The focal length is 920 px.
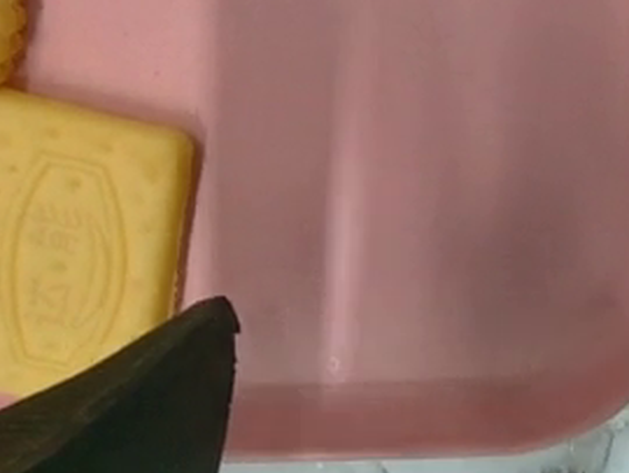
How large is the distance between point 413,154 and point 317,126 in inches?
0.68

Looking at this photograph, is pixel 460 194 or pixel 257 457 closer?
pixel 460 194

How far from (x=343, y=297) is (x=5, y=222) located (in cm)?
6.0

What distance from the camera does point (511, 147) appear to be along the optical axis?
15.8 cm

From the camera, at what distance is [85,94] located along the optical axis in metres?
0.167

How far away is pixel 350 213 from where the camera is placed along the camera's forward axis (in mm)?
166

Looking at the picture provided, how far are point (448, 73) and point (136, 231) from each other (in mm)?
61

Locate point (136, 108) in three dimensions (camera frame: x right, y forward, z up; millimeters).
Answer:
(-30, 166, 22)

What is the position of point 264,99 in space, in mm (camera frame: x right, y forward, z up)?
(-8, 162, 24)

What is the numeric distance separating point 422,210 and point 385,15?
0.035 meters

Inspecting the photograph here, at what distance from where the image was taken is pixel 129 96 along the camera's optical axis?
16.5cm

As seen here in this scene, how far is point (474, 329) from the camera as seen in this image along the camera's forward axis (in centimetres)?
17.0

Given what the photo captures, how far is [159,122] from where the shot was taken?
166 millimetres

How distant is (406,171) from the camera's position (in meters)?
0.162

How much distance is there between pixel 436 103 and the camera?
0.518 ft

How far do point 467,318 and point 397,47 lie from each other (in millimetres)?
52

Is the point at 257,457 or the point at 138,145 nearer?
the point at 138,145

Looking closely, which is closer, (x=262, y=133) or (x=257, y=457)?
(x=262, y=133)

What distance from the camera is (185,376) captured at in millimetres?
129

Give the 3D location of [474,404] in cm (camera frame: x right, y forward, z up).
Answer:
(3.1, 17.5, -3.2)

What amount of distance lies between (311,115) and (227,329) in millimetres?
40
